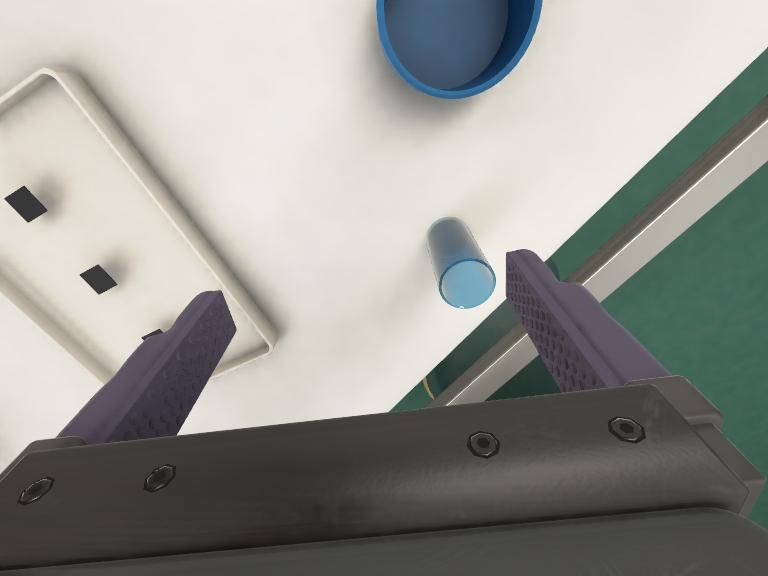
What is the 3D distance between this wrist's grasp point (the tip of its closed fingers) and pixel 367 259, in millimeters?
135

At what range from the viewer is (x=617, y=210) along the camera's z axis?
1061 mm

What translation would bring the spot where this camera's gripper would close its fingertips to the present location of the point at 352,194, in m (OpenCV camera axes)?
(-0.014, -0.066, 0.110)

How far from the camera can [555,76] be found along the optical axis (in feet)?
0.751

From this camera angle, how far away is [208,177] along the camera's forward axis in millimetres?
256

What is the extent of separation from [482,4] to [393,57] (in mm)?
71

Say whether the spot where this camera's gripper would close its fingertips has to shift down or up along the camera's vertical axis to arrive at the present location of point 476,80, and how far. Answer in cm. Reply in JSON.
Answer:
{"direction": "up", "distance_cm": 11.8}

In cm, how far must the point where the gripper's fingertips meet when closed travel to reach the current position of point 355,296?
14.9

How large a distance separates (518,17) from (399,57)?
65 mm

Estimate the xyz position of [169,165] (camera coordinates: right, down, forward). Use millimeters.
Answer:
(-142, -81, 252)

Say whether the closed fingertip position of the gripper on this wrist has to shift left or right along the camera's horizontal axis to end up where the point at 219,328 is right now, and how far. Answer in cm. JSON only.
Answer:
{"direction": "left", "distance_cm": 5.4}

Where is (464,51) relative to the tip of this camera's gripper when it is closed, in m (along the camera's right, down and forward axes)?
(0.054, -0.138, 0.067)

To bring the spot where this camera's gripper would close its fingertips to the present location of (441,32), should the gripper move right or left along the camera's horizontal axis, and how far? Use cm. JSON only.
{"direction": "right", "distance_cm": 4.0}

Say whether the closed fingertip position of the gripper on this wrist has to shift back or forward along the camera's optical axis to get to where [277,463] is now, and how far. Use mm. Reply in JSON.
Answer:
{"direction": "back", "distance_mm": 93}

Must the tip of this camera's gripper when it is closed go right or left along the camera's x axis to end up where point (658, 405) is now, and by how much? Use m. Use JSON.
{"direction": "right", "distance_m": 0.050}

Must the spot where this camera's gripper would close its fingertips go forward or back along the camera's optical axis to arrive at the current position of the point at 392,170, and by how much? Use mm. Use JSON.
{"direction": "forward", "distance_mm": 102}

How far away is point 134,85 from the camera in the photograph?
230 mm

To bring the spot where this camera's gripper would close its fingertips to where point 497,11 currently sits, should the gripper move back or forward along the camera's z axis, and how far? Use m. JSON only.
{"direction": "forward", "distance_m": 0.058}

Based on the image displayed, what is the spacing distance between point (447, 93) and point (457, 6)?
0.199ft

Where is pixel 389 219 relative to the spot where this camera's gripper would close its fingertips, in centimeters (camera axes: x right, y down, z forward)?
(1.2, -5.0, 11.8)
